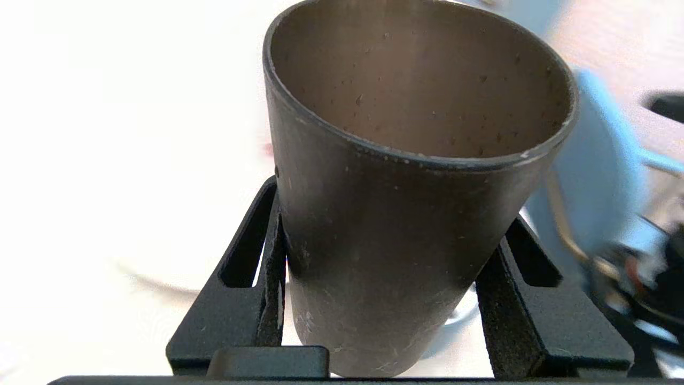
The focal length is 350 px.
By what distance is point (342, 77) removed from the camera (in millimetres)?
148

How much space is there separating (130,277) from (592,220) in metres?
0.73

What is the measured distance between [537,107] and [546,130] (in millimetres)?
11

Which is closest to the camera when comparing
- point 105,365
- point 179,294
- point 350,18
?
point 350,18

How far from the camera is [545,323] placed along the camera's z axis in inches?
3.85

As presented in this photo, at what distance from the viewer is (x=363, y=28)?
140 millimetres

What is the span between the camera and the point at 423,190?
0.08 meters

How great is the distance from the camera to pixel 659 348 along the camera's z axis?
1.144ft

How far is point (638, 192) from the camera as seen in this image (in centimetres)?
56.4

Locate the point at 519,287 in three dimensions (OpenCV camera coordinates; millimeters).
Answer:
(56, 29, 109)

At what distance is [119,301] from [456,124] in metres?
0.24

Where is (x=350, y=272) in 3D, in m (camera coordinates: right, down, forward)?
(0.002, 0.023, 0.105)

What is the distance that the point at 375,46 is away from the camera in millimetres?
146

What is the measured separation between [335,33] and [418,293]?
0.10 m

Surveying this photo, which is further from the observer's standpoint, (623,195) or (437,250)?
(623,195)

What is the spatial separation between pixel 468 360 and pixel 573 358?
0.616 ft

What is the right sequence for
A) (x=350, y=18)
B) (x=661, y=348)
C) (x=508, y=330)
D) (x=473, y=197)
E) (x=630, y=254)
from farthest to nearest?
(x=630, y=254), (x=661, y=348), (x=350, y=18), (x=508, y=330), (x=473, y=197)

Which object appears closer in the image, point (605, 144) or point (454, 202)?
point (454, 202)

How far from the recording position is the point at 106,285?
244 mm

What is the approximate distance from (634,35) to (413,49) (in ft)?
3.49

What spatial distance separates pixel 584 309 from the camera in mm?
102

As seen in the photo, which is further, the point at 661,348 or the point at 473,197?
the point at 661,348

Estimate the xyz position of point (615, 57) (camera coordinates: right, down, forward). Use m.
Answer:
(0.717, -0.365, 0.907)
